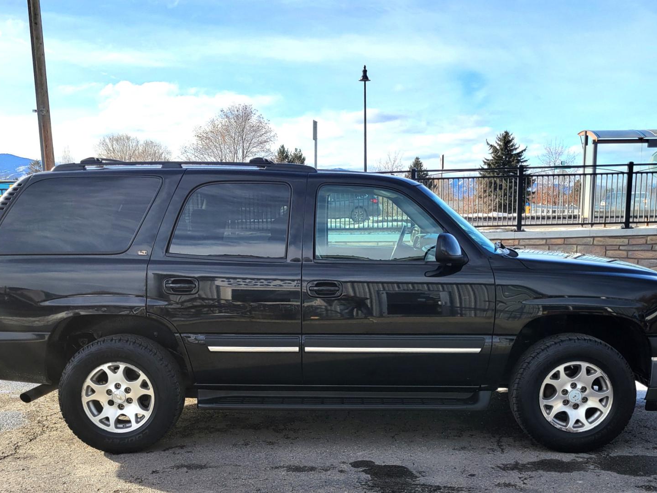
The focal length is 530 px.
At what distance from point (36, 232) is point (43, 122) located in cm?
754

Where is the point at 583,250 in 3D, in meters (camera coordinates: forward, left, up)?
(9.77, -4.70, -0.08)

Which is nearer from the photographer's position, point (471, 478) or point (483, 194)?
point (471, 478)

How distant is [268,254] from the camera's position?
136 inches

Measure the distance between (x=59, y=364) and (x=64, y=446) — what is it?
0.55 metres

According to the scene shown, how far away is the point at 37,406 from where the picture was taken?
14.2 ft

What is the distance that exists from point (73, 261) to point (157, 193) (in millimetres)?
698

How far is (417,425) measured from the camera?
3.98m

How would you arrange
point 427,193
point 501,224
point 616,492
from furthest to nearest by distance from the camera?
point 501,224 > point 427,193 > point 616,492

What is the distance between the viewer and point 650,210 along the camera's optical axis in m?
10.1

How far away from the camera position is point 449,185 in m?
10.5

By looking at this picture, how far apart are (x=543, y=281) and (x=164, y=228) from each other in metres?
2.50

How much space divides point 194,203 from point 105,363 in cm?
118

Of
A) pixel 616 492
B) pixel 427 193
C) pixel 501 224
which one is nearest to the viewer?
pixel 616 492

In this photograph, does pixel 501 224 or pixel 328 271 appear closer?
pixel 328 271

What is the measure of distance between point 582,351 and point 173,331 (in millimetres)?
2637

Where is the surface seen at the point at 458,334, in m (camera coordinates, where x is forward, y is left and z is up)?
(3.40, -0.84, -0.57)

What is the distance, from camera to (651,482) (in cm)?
307

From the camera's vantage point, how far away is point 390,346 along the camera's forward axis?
11.1 feet

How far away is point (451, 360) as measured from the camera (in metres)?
3.42

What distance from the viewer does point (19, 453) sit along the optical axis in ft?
11.3

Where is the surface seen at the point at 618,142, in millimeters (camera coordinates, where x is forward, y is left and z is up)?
(15724, -8608, 3096)

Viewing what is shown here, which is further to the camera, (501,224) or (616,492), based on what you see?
(501,224)
